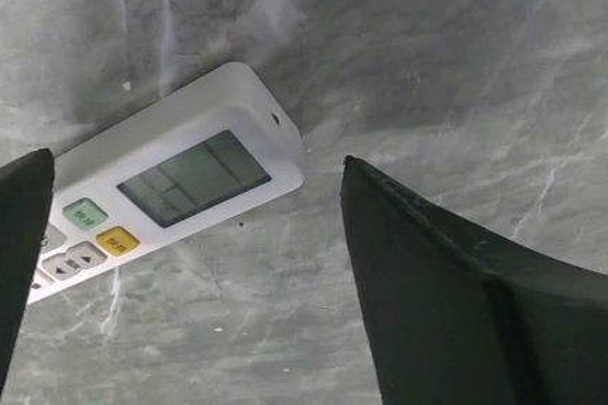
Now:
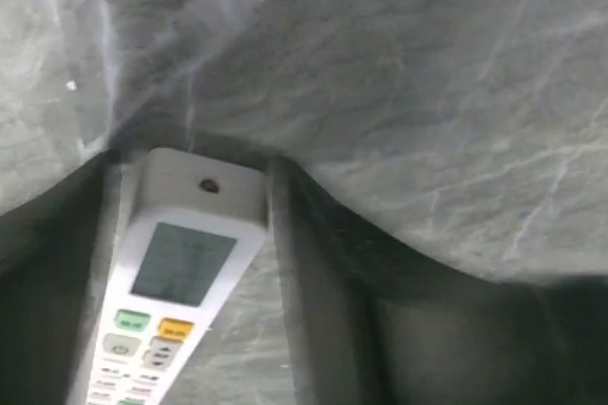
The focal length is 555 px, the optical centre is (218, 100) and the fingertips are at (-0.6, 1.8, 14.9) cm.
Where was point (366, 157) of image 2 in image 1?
[381, 160]
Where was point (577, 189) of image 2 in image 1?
[562, 197]
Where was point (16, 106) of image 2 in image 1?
[73, 104]
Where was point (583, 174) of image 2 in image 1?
[568, 183]
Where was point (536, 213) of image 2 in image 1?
[526, 219]
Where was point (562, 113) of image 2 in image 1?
[552, 126]
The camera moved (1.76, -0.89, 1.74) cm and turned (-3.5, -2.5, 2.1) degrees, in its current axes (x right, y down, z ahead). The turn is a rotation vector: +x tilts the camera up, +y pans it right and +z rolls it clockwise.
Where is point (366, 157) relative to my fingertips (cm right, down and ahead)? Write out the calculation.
Same point in image 1: (381, 160)
Lens distortion: small
Without the rotation = (381, 160) rotated by (3.5, 2.5, -2.1) degrees = (408, 120)
Shift in x = 408 - 366 = 42 px
Pixels from centre = 408 - 218 = 190 px
Depth = (focal length * move right - pixels from centre * move ahead) / shift = (555 * 1.76 - 190 * 1.74) / 42 = (976.8 - 330.6) / 42 = 646.2 / 42 = 15.4 cm
Right of the camera = (x - centre x) * depth / focal length = (366 - 218) * 15.4 / 555 = 4.1 cm
Down from the camera = (y - centre y) * depth / focal length = (157 - 100) * 15.4 / 555 = 1.6 cm
Offset = (right, down, depth) - fingertips = (4.1, 1.6, 15.4) - (-0.6, 1.8, 14.9) = (4.7, -0.2, 0.5) cm
Would closing now pinch that exact spot? maybe
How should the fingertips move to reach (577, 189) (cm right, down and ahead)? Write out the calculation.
Same point in image 1: (562, 197)
Lens distortion: small
Without the rotation = (562, 197) rotated by (3.5, 2.5, -2.1) degrees = (596, 151)
Shift in y = 151 - 189 = -38 px
Pixels from centre = 151 - 100 = 51 px
Depth = (focal length * move down - pixels from centre * move ahead) / shift = (555 * (-0.89) - 51 * 1.74) / (-38) = (-493.95 - 88.74) / (-38) = -582.69 / (-38) = 15.3 cm
Right of the camera ≈ 10.1 cm
Down from the camera ≈ 2.5 cm
Offset = (right, down, depth) - fingertips = (10.1, 2.5, 15.3) - (-0.6, 1.8, 14.9) = (10.7, 0.7, 0.4) cm
Would closing now pinch that exact spot? no
